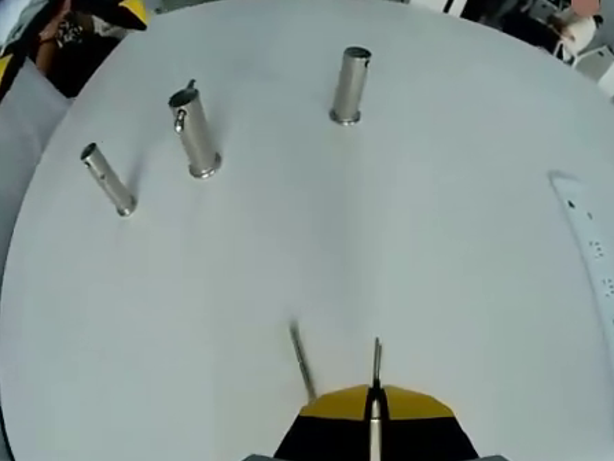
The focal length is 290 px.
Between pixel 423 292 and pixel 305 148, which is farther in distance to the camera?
pixel 305 148

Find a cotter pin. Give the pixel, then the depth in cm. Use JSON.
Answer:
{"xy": [374, 365], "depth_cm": 14.6}

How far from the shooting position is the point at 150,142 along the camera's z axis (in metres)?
0.223

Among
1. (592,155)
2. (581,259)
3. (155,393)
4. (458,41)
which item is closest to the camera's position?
(155,393)

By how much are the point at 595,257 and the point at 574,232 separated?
3.8 cm

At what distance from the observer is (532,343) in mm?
147

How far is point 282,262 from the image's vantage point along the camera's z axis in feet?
0.571

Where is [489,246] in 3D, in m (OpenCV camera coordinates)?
(0.132, 0.009, 0.183)

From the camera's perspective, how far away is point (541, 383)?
13.3 centimetres

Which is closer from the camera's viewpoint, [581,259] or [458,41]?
[581,259]

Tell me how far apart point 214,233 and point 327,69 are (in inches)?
8.12

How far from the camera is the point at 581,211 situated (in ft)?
0.674

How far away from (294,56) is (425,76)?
14.7cm

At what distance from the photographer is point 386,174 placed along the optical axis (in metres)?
0.207

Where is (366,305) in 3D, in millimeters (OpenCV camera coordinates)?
(34, 43, 163)

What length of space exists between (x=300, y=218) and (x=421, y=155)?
0.113 m

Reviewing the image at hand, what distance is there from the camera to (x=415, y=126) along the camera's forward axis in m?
0.235

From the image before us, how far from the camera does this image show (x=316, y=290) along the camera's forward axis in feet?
0.547
